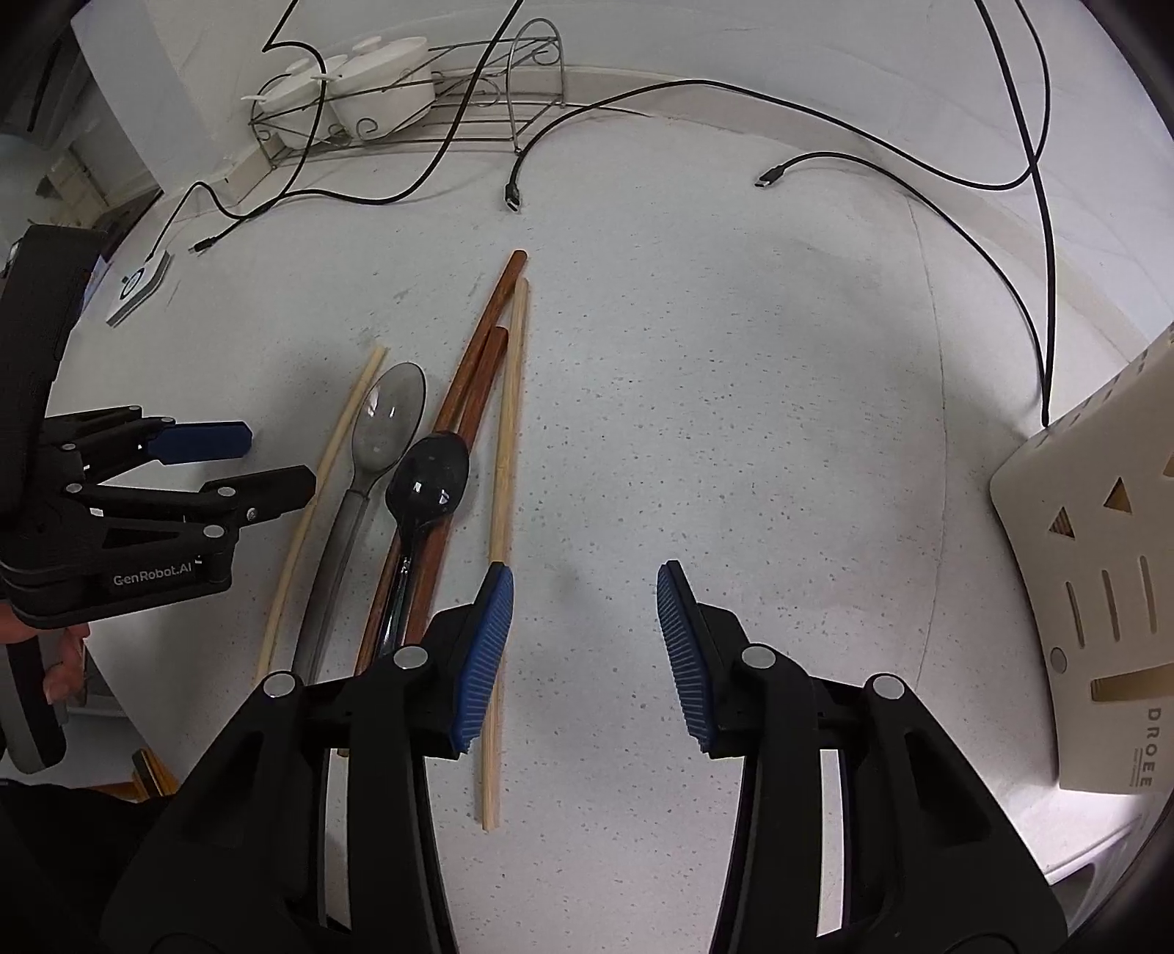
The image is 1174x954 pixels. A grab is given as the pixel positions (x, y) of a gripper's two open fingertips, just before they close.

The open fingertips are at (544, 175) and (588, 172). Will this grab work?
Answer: No

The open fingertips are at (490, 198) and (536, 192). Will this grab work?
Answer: Yes

